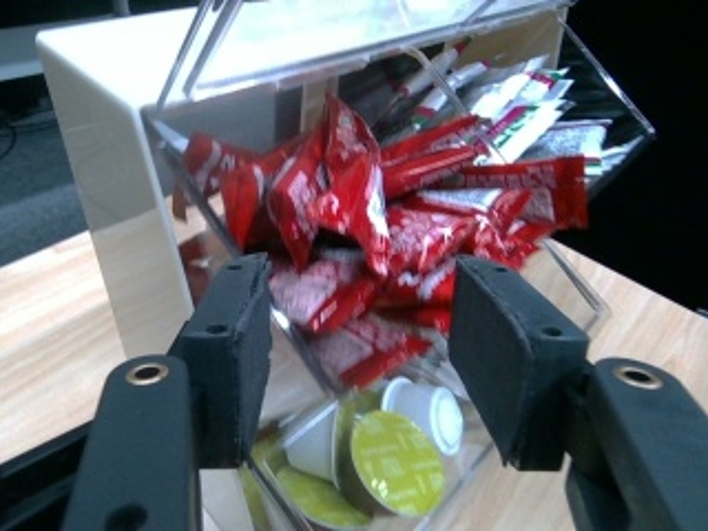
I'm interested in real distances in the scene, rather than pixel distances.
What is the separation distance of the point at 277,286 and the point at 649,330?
443 mm

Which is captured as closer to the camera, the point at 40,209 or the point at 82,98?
the point at 82,98

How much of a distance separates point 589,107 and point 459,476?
8.69 inches

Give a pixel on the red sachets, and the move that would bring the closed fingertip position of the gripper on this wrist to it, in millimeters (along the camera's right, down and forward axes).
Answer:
[399, 209], offset (16, -28, 60)

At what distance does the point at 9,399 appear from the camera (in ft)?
1.01

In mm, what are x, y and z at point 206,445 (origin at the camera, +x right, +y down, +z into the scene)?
(-23, 28, 73)

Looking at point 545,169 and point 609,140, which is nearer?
point 545,169

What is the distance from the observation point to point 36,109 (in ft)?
5.88

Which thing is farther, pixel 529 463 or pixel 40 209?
pixel 40 209

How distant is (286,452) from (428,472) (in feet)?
0.23

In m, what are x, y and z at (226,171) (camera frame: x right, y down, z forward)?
(-0.043, -0.031, 0.158)

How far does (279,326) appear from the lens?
0.408ft

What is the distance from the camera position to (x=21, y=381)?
31.7 centimetres

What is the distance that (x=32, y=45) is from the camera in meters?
1.47

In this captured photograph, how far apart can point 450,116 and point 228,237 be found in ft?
0.50

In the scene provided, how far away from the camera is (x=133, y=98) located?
4.74 inches

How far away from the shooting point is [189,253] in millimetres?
144

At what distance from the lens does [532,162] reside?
18.2cm
